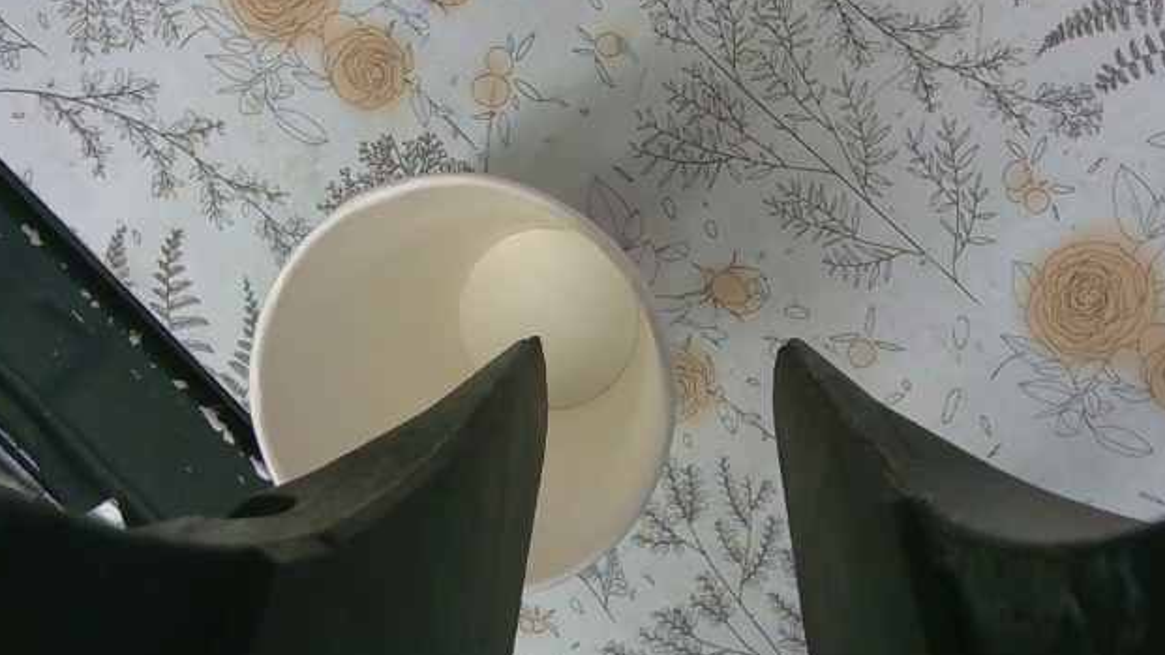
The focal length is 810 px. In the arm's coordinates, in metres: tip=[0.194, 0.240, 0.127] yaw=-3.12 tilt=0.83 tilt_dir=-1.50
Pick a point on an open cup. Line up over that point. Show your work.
Open cup: pixel (404, 306)
Spot straight below the gripper: (681, 294)
Error right in the picture ≈ -0.071 m
Error up in the picture ≈ 0.003 m
Picture right, in the arm's axes = (cos(yaw), sin(yaw)) = (cos(-3.12), sin(-3.12)) = (-1.000, -0.022)
Picture up, in the arm's axes = (-sin(yaw), cos(yaw)) = (0.022, -1.000)
Move = error right · picture right + error up · picture up = -0.071 · (-1.000, -0.022) + 0.003 · (0.022, -1.000) = (0.071, -0.001) m
Target = tip + move = (0.194, 0.240) + (0.071, -0.001) = (0.265, 0.239) m
Length of the move = √(0.071² + (-0.001)²) = 0.071 m
Lined up to begin with (within 0.02 m)? 0.071 ≥ 0.02, so no
